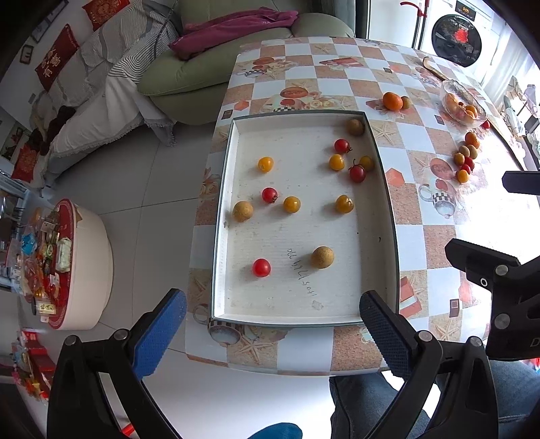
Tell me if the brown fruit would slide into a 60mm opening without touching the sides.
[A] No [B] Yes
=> B
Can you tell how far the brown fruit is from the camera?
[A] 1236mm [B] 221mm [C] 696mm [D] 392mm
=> B
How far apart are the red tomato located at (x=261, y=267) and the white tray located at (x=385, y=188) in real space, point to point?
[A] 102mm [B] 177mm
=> B
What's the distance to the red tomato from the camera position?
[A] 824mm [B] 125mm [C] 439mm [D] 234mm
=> D
